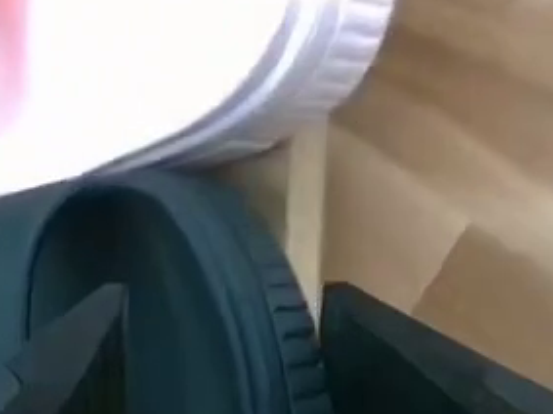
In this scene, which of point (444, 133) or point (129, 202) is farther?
point (444, 133)

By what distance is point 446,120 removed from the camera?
0.176 m

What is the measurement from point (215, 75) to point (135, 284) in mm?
56

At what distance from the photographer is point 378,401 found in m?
0.087

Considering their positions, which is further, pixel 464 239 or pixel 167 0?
pixel 464 239

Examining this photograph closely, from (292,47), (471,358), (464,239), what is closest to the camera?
(471,358)

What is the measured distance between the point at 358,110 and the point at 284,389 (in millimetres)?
107

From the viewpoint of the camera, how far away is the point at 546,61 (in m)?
0.159

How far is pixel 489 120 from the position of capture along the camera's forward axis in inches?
6.60

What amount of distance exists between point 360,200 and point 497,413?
0.418 feet

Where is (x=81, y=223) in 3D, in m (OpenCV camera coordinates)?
(-0.051, 0.004, 0.160)

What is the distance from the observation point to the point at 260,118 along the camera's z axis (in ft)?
0.426

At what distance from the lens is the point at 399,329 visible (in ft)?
0.295

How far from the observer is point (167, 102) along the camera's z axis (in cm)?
14.6

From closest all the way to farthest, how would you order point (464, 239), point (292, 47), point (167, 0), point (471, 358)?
1. point (471, 358)
2. point (292, 47)
3. point (167, 0)
4. point (464, 239)

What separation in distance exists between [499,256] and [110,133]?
10.2 cm

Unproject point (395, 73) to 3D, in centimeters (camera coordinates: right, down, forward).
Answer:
(3.3, -3.8, 18.8)

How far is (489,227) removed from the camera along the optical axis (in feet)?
0.543

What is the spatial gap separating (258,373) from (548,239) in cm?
8.1

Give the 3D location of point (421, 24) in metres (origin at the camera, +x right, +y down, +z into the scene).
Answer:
(0.039, -0.051, 0.183)

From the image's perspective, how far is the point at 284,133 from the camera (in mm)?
143

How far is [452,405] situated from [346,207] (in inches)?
5.05

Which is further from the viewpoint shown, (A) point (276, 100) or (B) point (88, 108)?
(B) point (88, 108)
